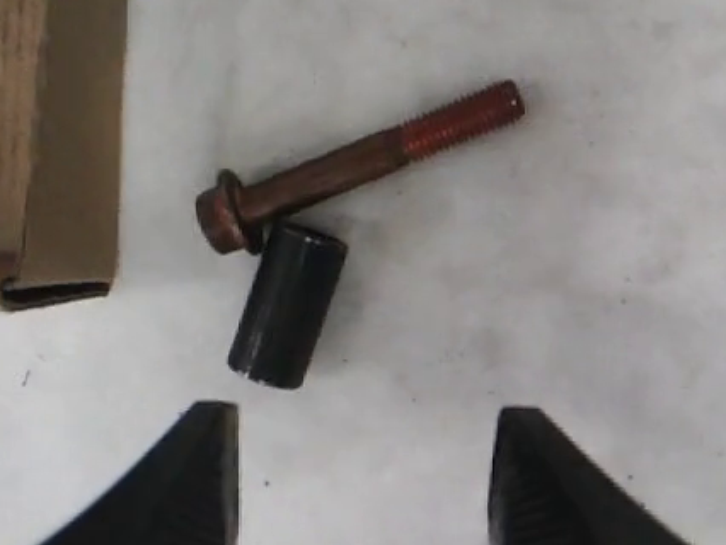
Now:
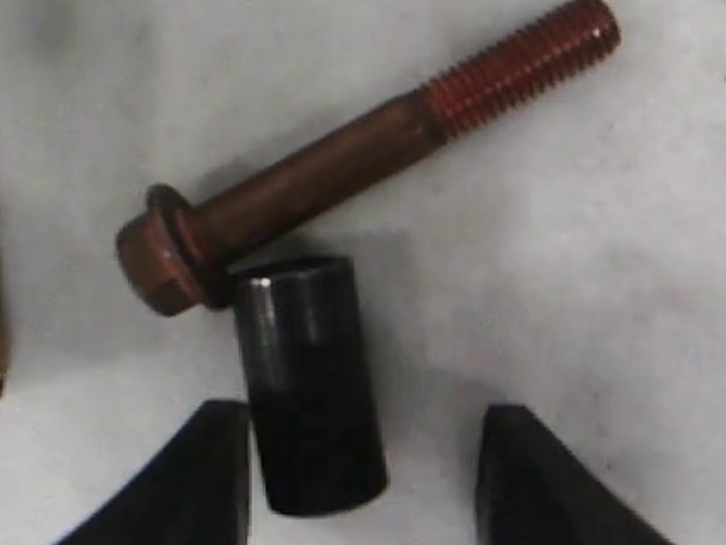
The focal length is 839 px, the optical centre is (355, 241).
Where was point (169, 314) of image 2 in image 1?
[223, 252]
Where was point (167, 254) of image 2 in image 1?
[226, 214]
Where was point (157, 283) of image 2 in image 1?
[218, 231]
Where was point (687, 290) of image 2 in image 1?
[555, 279]
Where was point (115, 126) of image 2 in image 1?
[203, 129]
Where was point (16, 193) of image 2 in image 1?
[136, 164]
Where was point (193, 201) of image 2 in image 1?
[245, 183]
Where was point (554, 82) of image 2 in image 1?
[481, 134]
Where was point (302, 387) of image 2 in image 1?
[293, 304]
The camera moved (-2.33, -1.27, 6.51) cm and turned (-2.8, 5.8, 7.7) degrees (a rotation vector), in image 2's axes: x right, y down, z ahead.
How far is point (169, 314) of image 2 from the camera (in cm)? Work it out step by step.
Match in image 1: (223, 252)
Lens distortion: small
Without the rotation = (223, 252) rotated by (2.8, -5.8, -7.7) degrees = (134, 235)
Parallax in y = 235 − 314 = -79 px
Pixels from centre = 235 − 241 = -6 px
Depth = (focal length × move down − pixels from centre × move ahead) ÷ parallax = (839 × (-1.27) − (-6) × 6.51) ÷ (-79) = (-1065.53 − (-39.06)) ÷ (-79) = -1026.47 ÷ (-79) = 13.0 cm
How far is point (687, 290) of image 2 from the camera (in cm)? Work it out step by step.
Match in image 1: (555, 279)
Lens distortion: small
Without the rotation = (555, 279) rotated by (2.8, -5.8, -7.7) degrees = (468, 217)
Parallax in x = 468 − 687 = -219 px
Pixels from centre = 468 − 355 = 113 px
Depth = (focal length × move right − pixels from centre × move ahead) ÷ parallax = (839 × (-2.33) − 113 × 6.51) ÷ (-219) = (-1954.87 − 735.63) ÷ (-219) = -2690.5 ÷ (-219) = 12.3 cm
